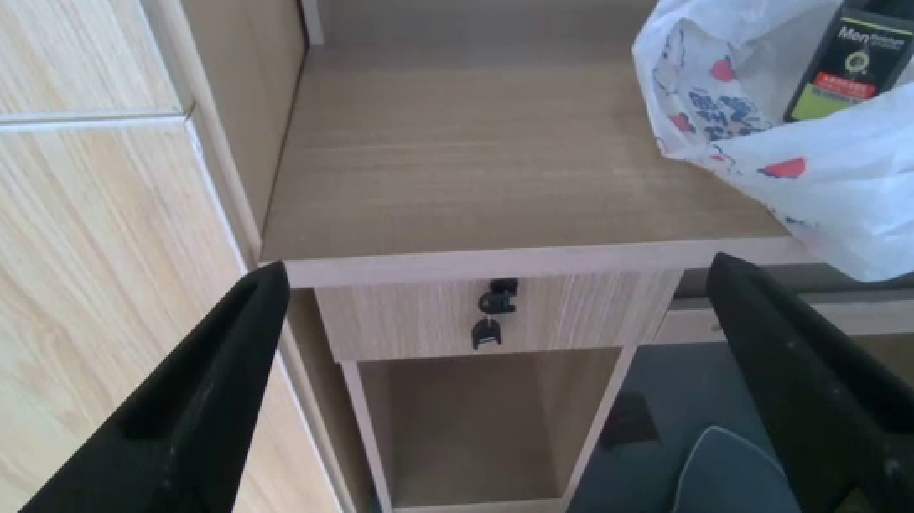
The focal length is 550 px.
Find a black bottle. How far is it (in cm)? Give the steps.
Position in the image: (877, 29)
Opposite edges: (823, 36), (896, 77)
Span in pixels = √((896 - 823)² + (77 - 36)²) = 84 px
Real span ≈ 6.5 cm
Depth = focal length · real span / span in pixels = 550 · 6.5 / 84 = 42.6 cm
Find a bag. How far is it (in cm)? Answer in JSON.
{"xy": [856, 173], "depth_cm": 34.0}
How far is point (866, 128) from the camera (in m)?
0.331
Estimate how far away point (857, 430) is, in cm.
8.1
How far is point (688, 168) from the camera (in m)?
0.454
